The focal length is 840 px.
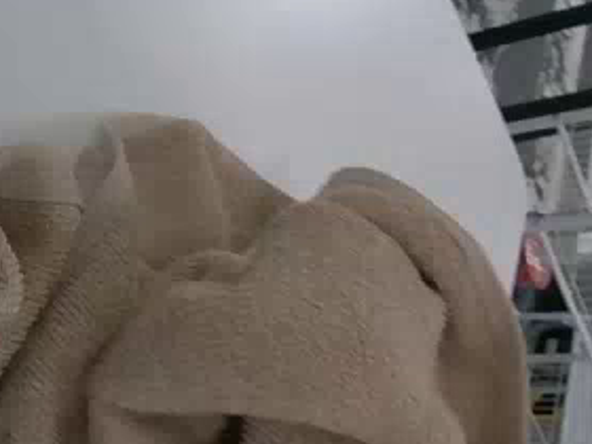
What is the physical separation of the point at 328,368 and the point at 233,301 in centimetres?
3.0

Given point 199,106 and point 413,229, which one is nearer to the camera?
point 413,229

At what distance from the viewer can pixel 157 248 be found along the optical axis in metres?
0.345

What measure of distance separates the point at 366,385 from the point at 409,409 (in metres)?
0.016

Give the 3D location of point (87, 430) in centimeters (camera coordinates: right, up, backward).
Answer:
(-6.1, -6.1, -23.7)

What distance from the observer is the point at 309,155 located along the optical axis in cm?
45.2

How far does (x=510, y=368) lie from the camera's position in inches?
10.88

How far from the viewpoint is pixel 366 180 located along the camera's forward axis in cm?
28.0

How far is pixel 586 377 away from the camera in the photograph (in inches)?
79.82

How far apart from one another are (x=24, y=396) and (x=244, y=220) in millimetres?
169

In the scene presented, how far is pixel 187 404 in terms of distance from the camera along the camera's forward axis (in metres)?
0.214

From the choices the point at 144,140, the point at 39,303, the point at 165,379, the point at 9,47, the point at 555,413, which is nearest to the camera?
the point at 165,379

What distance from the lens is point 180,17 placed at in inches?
14.91

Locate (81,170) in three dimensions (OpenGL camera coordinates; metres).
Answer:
(-0.080, 0.019, -0.310)

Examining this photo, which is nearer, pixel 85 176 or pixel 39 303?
pixel 39 303

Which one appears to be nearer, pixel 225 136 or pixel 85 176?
pixel 85 176

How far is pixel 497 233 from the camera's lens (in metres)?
0.676

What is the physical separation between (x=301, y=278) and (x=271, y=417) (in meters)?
0.038

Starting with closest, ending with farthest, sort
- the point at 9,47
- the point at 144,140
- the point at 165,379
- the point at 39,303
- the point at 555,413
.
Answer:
the point at 165,379 → the point at 39,303 → the point at 9,47 → the point at 144,140 → the point at 555,413

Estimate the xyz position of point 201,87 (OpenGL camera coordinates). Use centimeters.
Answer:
(-4.3, 6.0, -38.5)

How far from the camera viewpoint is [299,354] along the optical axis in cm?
21.1

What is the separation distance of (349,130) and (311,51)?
0.053 metres

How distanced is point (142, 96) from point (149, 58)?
0.058 feet
